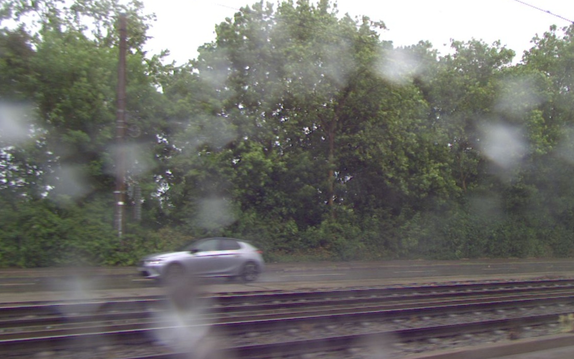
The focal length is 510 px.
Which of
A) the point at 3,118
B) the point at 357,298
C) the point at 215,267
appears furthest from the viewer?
the point at 3,118

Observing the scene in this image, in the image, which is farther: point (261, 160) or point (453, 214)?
point (453, 214)

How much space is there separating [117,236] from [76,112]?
5984mm

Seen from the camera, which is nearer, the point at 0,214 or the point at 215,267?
the point at 215,267

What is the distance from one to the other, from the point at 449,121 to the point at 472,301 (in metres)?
27.3

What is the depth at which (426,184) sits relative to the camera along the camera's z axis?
3225cm

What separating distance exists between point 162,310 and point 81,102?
1851 cm

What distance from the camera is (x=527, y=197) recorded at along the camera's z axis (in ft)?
126

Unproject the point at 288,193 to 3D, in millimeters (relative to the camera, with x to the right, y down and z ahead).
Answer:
(78, 783, 29389)

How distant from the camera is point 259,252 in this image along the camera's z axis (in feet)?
55.7

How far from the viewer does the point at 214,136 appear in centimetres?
2803

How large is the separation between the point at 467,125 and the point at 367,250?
15.1 metres

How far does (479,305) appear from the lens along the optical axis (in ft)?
32.1

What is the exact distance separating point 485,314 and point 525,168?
106ft

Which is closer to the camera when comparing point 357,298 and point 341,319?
point 341,319

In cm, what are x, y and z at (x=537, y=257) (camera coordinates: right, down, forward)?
(1735, 517, 3468)

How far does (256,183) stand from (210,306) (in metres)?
20.3

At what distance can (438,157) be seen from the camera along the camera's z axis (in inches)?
1355

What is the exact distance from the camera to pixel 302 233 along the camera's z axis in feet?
97.0

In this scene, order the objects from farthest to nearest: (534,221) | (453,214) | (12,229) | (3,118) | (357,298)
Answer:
(534,221), (453,214), (3,118), (12,229), (357,298)

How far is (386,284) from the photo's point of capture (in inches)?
491

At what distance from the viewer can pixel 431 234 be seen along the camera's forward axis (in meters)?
34.2

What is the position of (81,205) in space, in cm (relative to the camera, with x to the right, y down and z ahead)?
(-967, 120, 2421)
